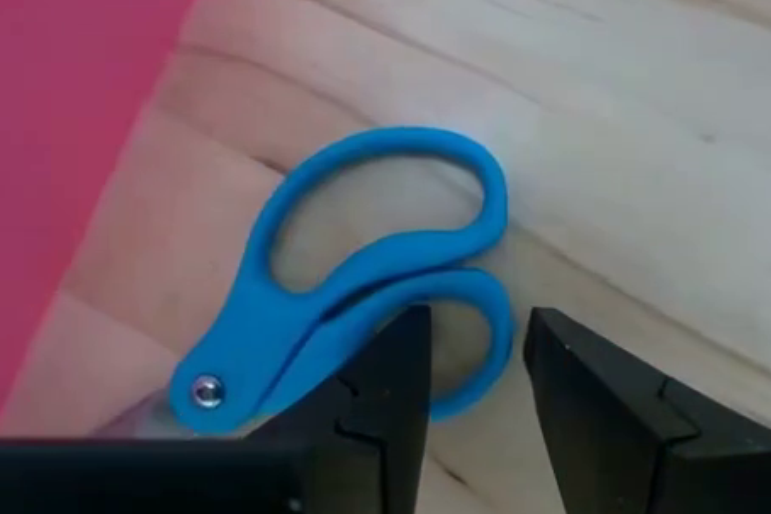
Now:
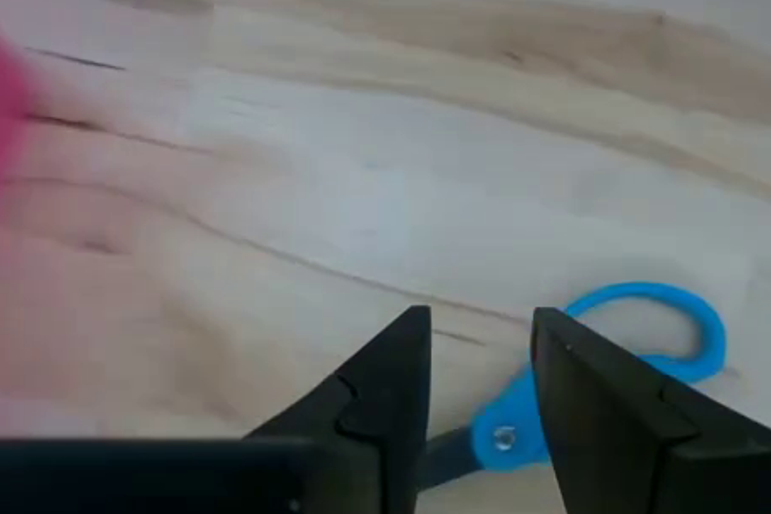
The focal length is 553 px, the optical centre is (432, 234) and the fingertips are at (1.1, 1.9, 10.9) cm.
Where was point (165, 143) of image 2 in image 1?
[393, 33]
